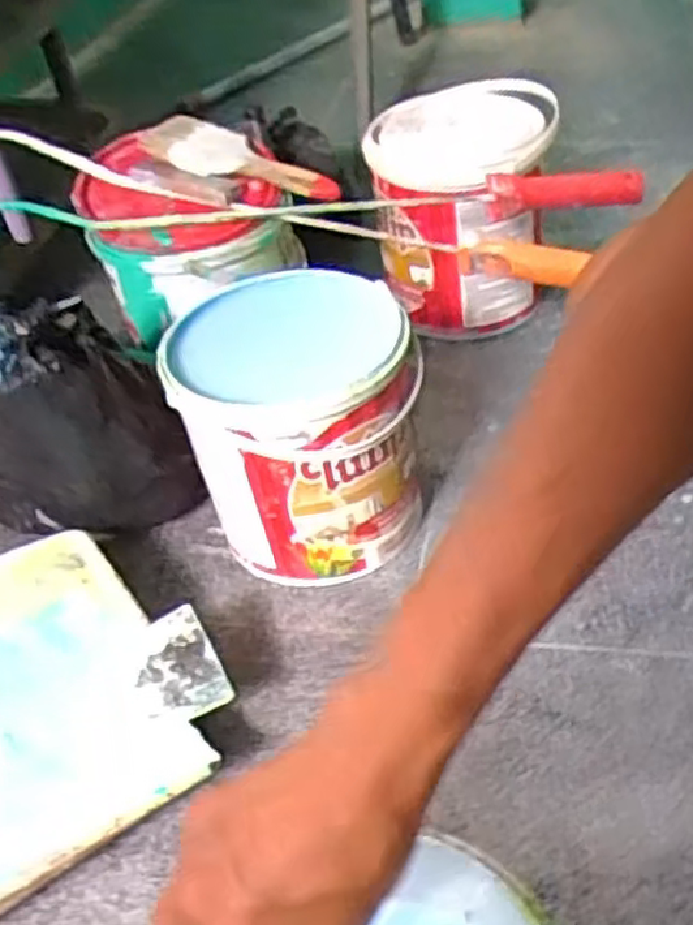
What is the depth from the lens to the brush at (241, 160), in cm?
82.4
